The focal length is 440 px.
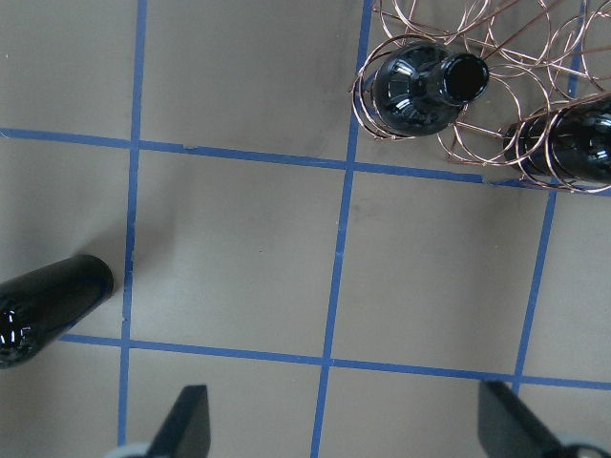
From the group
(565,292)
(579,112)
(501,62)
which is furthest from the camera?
(565,292)

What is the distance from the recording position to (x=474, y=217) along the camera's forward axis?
1.683 feet

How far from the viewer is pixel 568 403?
55.0cm

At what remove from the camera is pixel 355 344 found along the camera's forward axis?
0.537 m

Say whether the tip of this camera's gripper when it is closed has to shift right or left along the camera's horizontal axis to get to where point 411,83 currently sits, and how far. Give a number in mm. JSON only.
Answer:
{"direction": "right", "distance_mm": 62}

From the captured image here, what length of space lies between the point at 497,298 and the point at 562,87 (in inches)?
9.83

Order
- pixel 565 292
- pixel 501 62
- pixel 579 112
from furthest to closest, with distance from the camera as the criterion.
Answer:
pixel 565 292, pixel 501 62, pixel 579 112

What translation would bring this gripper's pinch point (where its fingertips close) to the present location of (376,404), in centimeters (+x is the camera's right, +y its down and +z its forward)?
(7.4, 15.9, 38.9)

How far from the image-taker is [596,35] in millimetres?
483

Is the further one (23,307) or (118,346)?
(118,346)

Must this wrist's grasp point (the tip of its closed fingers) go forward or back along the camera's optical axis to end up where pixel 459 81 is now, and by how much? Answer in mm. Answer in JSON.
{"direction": "forward", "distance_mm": 86}

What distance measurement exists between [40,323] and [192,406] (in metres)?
0.321

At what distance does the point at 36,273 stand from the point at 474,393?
1.673 ft

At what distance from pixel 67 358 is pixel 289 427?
28.6 cm

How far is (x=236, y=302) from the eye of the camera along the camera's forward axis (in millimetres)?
528

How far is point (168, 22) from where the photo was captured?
0.478 m

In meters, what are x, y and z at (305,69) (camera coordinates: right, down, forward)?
(-0.003, -0.175, 0.486)

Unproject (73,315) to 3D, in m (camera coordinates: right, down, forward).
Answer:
(-0.228, 0.084, 0.432)

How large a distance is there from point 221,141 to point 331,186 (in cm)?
13.3

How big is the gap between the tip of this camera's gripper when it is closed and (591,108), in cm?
33.4

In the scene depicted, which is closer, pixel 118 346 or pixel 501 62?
pixel 501 62

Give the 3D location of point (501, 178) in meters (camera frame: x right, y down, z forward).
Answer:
(0.221, -0.057, 0.506)

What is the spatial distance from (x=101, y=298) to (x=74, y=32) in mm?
292

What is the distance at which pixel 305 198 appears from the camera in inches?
20.03

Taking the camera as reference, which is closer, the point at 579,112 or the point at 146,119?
the point at 579,112

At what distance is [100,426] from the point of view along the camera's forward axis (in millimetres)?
553

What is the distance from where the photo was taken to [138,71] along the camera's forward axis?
486mm
